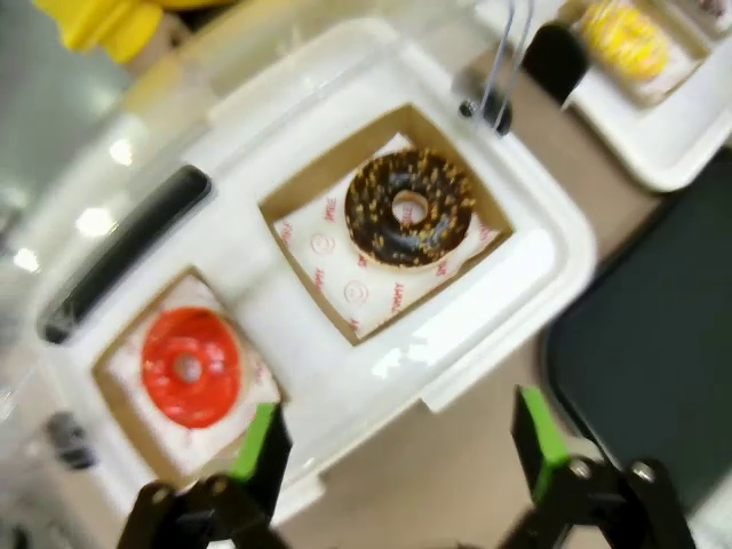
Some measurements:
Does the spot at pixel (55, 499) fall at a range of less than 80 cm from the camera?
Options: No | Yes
Yes
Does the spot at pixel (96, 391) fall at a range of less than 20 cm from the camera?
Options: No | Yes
No
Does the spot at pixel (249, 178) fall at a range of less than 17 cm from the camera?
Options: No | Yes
No
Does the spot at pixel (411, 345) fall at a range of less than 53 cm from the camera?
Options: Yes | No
Yes
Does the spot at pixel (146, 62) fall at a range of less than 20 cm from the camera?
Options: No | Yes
No
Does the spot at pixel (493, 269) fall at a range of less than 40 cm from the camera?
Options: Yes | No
Yes
